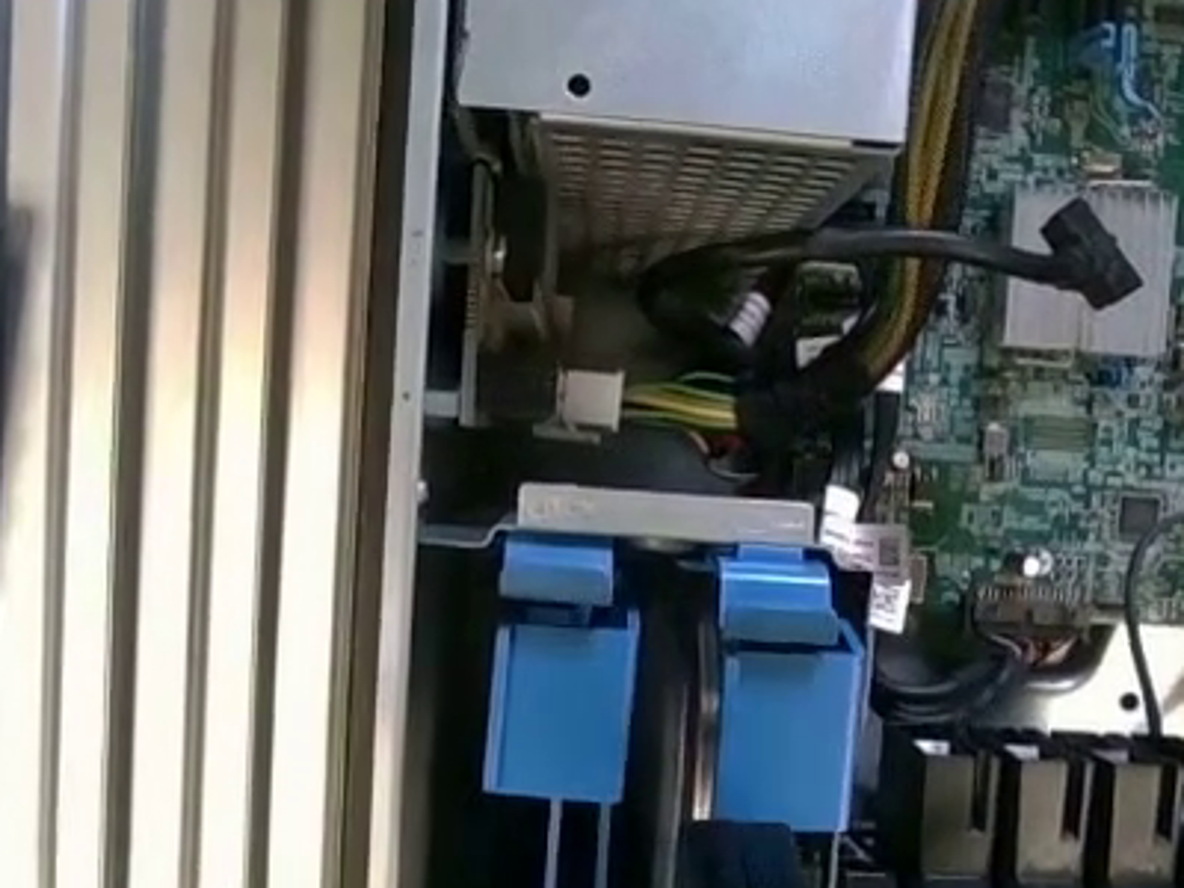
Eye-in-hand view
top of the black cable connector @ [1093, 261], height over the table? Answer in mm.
around 90 mm
